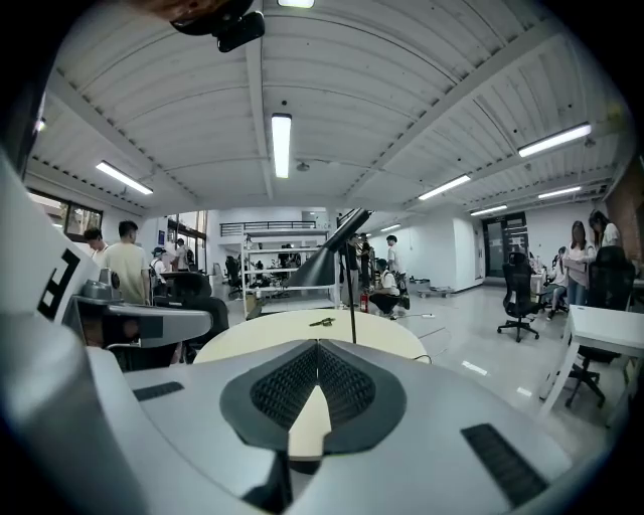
does the point at (x=346, y=167) exceed 100 cm in distance from the camera
(Y/N) -> Y
camera to the point at (x=339, y=187) distance pls -> It's 351 cm away.
Please report the distance between the lens and the point at (x=201, y=165). -> It's roughly 206 cm from the lens.
Going by depth from the camera, is the point at (x=225, y=179) the nearer one relative to the point at (x=452, y=209)? (Y/N) -> Y
From where this photo was taken, how far away is the point at (x=438, y=208)? -> The depth is 402 cm.
Straight-line distance, the point at (x=346, y=167) to the point at (x=201, y=165)? -> ~270 cm
Let me know the depth of the point at (x=381, y=170). -> I'd say 242 cm.
